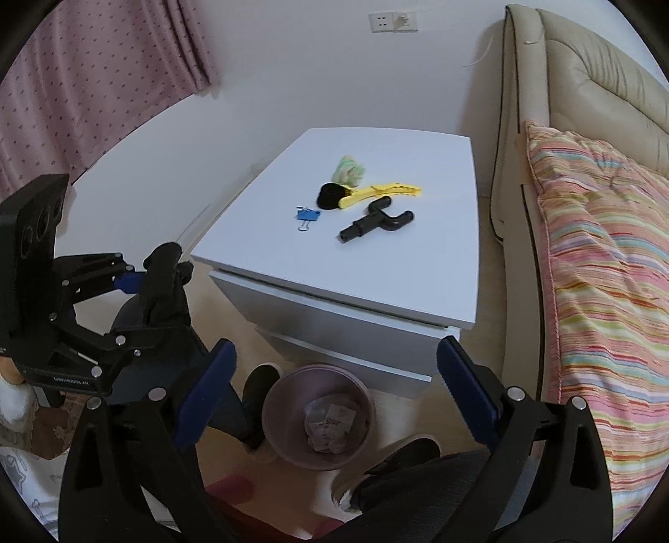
How much depth separates the bin at (276, 401) from the spot at pixel (270, 102), in cm? Reply in plain English. Answer: By about 55.7 cm.
Checking: how far is the spot at (165, 288) from my camera right now, in cm? Reply in plain English. Answer: I'd say 13.1 cm.
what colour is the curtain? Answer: The curtain is a dusty pink with small dark spots.
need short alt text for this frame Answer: Wrist-camera view of a bedside cabinet with a few small items on top, next to a bed with striped bedding.
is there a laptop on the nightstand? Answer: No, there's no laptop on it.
